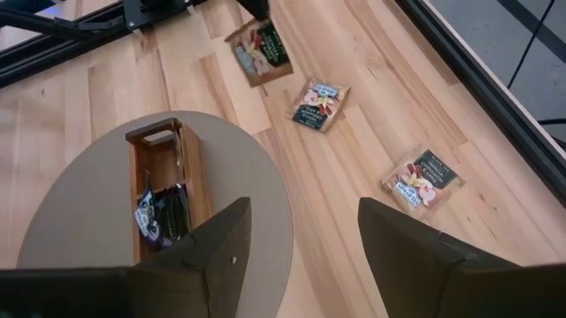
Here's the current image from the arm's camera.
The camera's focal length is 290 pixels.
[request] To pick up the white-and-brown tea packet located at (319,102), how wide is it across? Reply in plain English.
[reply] Width-wise, the white-and-brown tea packet located at (319,102) comes in at 6.0 cm.
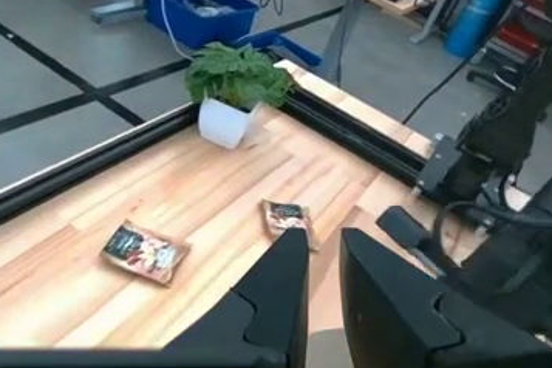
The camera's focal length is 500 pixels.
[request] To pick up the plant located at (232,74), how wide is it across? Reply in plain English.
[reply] Width-wise, the plant located at (232,74) comes in at 7.6 cm.
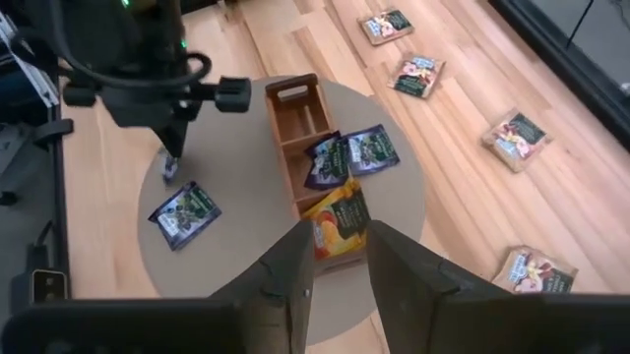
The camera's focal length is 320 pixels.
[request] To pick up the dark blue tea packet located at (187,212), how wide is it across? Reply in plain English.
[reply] Width-wise, the dark blue tea packet located at (187,212) comes in at 7.1 cm.
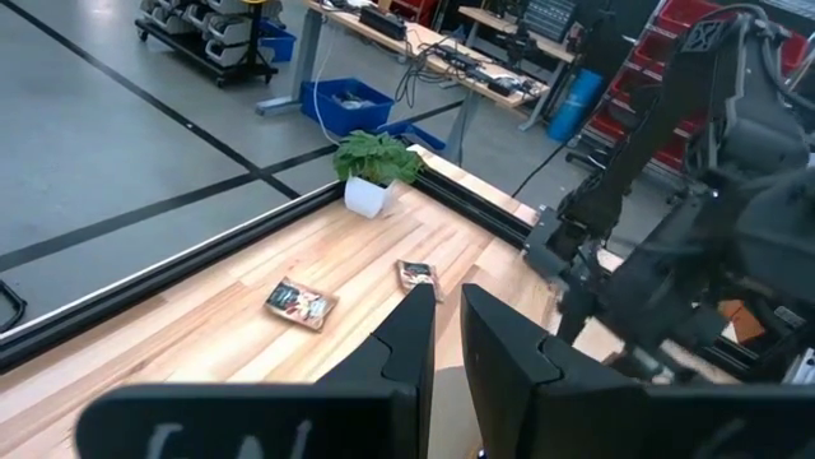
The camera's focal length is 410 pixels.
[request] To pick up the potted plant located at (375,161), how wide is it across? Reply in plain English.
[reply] Width-wise, the potted plant located at (375,161) comes in at 11.6 cm.
